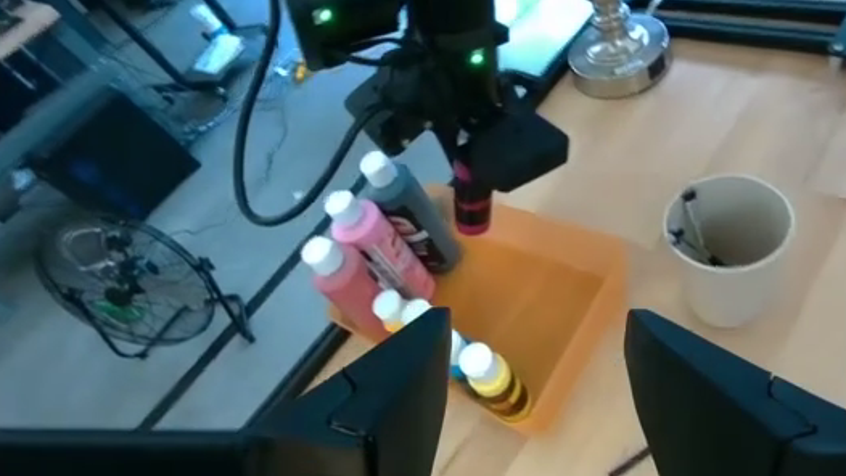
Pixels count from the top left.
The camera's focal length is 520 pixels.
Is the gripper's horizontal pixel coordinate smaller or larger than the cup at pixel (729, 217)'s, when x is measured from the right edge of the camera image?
larger
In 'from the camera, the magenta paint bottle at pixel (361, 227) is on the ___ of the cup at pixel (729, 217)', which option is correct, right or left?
left
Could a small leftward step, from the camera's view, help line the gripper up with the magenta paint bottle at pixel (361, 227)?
yes
